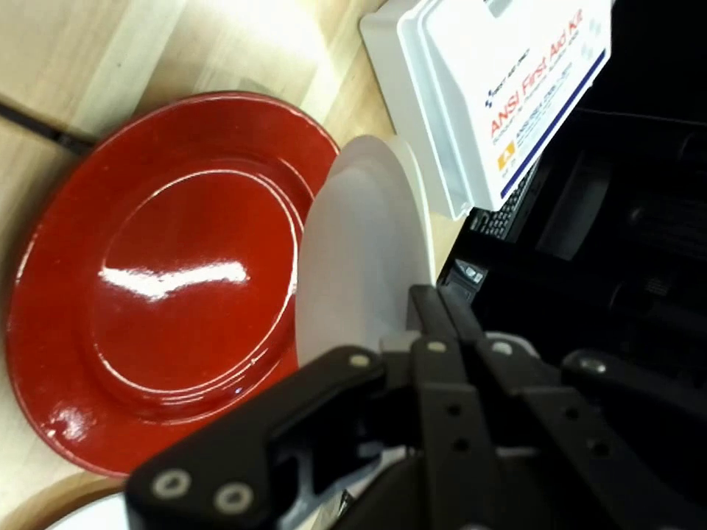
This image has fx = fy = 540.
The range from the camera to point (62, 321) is 281 mm.
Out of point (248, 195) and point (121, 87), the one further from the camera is point (248, 195).
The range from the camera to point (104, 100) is 276 mm.
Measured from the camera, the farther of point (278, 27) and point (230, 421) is point (278, 27).
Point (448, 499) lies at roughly 73 mm from the camera.
